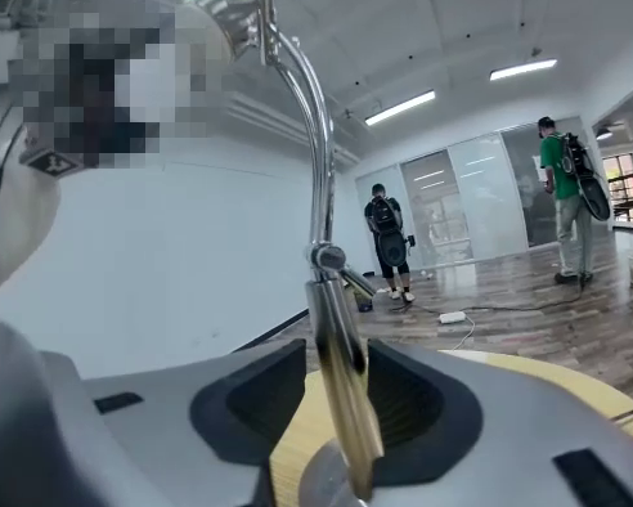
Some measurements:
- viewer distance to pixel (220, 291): 2.00 metres
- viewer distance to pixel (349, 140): 4.29 metres
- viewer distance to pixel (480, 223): 2.98 metres
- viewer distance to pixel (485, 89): 2.25 metres
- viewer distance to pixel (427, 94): 2.14 metres
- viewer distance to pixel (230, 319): 2.03 metres
